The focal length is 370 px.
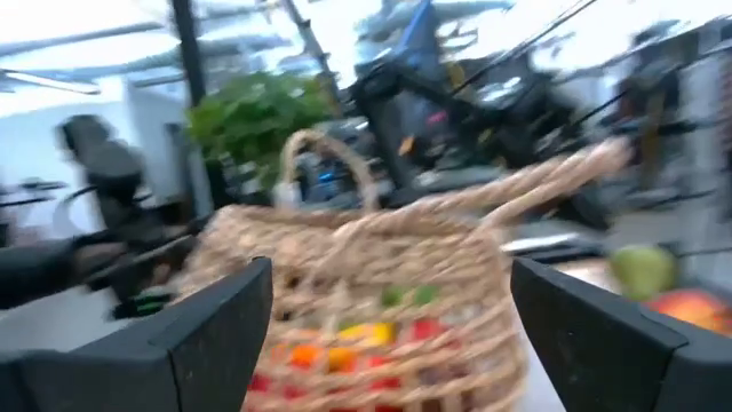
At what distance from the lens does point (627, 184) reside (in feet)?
14.566

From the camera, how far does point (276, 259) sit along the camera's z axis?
221 mm

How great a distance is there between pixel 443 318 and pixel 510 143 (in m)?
0.401

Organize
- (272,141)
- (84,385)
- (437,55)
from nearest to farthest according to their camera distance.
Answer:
(84,385)
(272,141)
(437,55)

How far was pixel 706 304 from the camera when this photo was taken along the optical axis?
0.390m

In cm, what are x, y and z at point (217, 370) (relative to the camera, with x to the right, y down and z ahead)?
(-2.9, 3.2, 7.3)

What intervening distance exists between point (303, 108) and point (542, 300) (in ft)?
1.757

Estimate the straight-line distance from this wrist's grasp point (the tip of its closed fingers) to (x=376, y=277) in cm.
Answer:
10.7

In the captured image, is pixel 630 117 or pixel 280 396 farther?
pixel 630 117

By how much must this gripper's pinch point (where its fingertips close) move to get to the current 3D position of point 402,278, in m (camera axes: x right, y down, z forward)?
(0.012, 0.024, 0.111)

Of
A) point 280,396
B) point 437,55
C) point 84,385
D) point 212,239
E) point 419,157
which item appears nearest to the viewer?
point 84,385

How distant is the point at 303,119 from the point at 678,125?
4.940m

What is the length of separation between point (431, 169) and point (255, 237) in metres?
1.321

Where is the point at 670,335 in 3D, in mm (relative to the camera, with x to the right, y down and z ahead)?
(51, 21, 61)

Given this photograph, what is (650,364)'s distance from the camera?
62mm

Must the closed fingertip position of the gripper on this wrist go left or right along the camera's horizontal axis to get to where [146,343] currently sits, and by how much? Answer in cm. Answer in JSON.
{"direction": "left", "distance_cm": 4.5}

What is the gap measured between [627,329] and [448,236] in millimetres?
178

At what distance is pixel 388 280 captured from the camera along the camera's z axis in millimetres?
216

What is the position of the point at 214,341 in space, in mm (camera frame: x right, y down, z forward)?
(-29, 26, 71)

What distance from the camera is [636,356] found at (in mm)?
64

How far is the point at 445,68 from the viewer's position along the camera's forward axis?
1012 mm

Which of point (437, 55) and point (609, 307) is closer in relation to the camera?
point (609, 307)

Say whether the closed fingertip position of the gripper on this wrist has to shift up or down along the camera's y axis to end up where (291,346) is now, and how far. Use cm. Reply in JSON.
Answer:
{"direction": "down", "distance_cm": 5.8}

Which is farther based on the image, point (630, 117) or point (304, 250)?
point (630, 117)

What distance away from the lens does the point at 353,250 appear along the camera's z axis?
0.703 feet

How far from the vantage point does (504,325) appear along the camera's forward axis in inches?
10.09

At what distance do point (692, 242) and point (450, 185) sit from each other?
10.520ft
